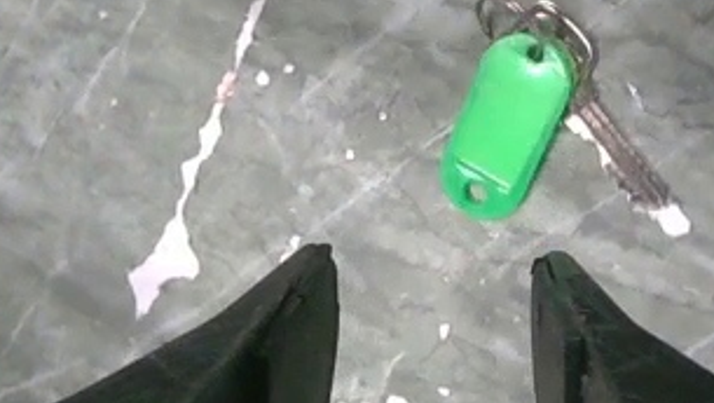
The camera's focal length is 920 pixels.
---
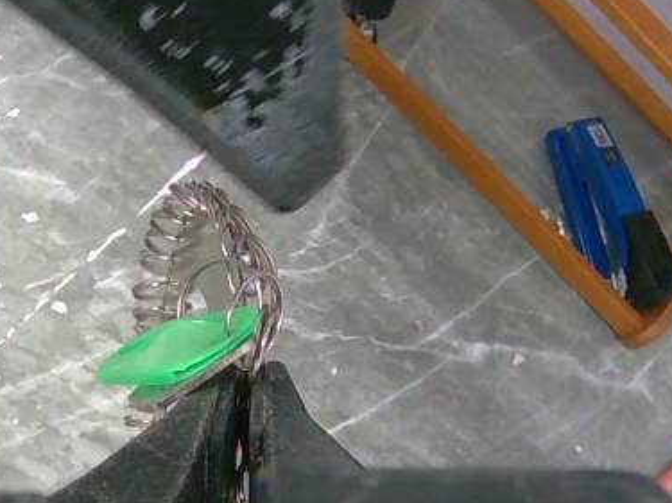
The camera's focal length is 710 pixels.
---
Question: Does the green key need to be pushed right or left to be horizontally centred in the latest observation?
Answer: Right.

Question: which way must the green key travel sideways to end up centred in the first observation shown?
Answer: Left.

